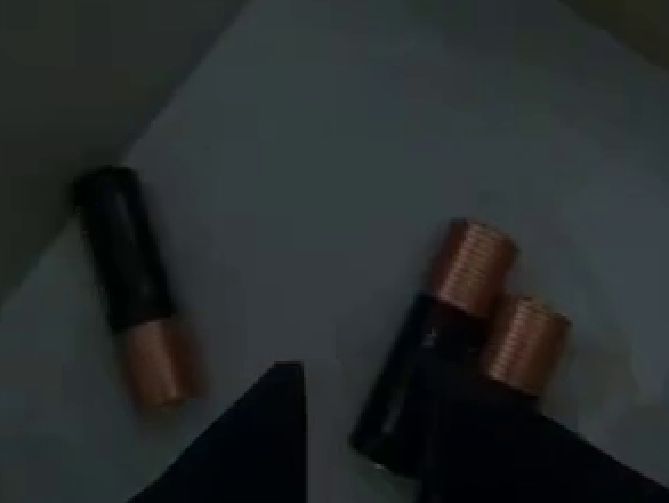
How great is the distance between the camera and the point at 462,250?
5.49 inches

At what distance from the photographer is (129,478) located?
0.147m

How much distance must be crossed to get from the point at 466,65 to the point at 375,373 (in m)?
0.067

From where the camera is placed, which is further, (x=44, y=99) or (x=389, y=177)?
(x=389, y=177)

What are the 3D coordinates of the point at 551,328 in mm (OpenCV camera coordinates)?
(39, 14, 136)

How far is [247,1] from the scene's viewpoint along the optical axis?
162 mm

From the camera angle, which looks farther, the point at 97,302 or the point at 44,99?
the point at 97,302

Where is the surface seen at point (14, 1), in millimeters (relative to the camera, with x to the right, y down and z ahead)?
(-47, -37, 107)

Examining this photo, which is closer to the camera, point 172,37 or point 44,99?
point 44,99

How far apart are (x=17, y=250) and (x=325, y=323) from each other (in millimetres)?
65

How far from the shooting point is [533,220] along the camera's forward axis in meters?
0.150

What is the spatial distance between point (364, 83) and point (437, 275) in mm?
45

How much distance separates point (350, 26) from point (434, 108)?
0.026 m

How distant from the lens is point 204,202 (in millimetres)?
156

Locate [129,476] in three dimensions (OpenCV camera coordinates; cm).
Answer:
(-4.2, 4.6, 14.7)

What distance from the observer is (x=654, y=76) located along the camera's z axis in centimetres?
15.3

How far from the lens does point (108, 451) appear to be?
0.487 ft

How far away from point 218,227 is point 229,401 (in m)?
0.036

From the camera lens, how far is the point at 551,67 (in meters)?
0.155

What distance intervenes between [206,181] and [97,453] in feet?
0.199

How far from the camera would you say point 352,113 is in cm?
15.7
